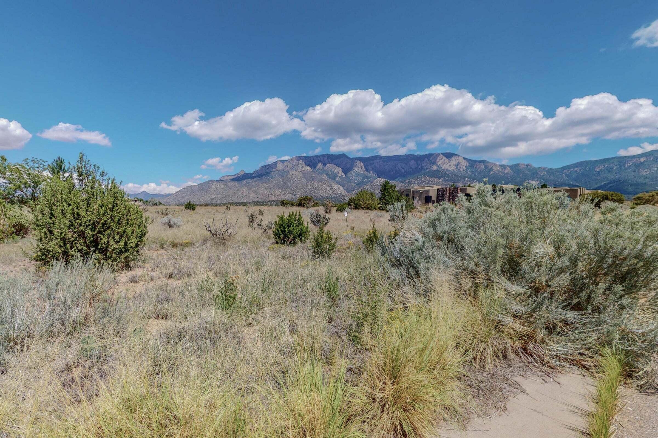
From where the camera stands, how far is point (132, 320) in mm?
3432

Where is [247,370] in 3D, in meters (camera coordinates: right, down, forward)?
(-0.76, 1.42, 2.53)

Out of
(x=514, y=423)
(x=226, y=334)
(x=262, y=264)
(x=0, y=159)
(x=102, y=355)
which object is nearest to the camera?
(x=514, y=423)

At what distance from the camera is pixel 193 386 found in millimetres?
1989

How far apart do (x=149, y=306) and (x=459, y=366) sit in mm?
4324

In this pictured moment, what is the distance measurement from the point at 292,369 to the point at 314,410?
526mm

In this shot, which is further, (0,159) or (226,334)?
(0,159)

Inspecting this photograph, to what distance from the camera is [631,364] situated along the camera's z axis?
259 centimetres

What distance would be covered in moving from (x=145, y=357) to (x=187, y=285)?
3.05 m

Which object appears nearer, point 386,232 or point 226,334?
point 226,334

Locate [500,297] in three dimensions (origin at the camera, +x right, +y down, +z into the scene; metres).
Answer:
(2.06, 0.94, 3.23)

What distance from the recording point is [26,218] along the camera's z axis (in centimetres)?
955

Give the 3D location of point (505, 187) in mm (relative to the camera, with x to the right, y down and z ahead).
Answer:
(3578, -631, 5461)

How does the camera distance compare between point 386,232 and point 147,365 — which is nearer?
point 147,365

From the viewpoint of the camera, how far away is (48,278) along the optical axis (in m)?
4.55

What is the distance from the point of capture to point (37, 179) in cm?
1037

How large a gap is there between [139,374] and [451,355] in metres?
2.76

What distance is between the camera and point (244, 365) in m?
2.52

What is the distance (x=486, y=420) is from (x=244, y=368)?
2.08 metres

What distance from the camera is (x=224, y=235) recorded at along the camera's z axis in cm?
1156

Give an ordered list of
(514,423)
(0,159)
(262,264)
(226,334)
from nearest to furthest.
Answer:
(514,423)
(226,334)
(262,264)
(0,159)

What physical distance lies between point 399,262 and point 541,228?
7.07ft

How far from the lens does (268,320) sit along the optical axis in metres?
3.43
